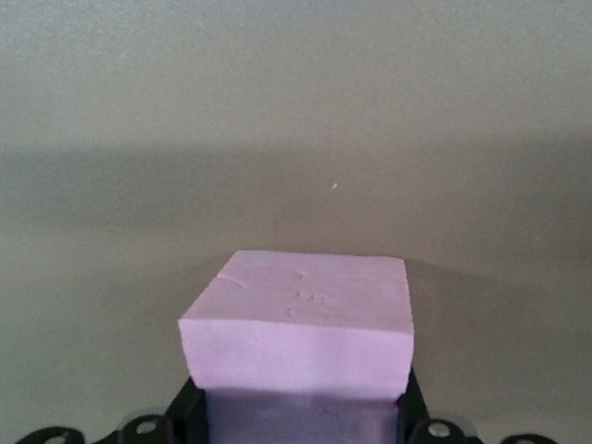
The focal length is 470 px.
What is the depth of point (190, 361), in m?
0.128
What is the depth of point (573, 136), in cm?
15.5
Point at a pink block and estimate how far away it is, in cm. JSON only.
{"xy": [297, 340], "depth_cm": 12.3}
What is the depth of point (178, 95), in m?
0.160
